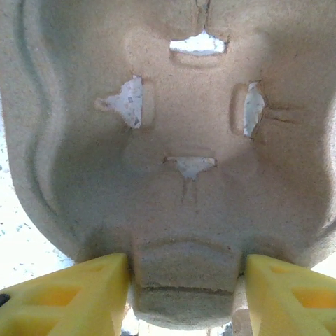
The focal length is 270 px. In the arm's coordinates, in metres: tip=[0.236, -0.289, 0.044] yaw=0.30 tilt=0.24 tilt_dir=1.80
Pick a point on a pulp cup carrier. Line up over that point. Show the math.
Pulp cup carrier: pixel (190, 161)
Where the gripper would land: (186, 267)
Gap right in the picture ≈ 0.001 m
Gap up in the picture ≈ 0.031 m
Picture right, in the arm's axes = (cos(yaw), sin(yaw)) = (cos(0.30), sin(0.30)) = (0.955, 0.296)
Picture up, in the arm's axes = (-sin(yaw), cos(yaw)) = (-0.296, 0.955)
Move = gap right × picture right + gap up × picture up = 0.001 × (0.955, 0.296) + 0.031 × (-0.296, 0.955) = (-0.008, 0.030) m
Goal = tip + move = (0.236, -0.289) + (-0.008, 0.030) = (0.228, -0.259) m
Distance to move = √((-0.008)² + 0.030²) = 0.031 m
Lined up already (within 0.02 m)? 0.031 ≥ 0.02, so no
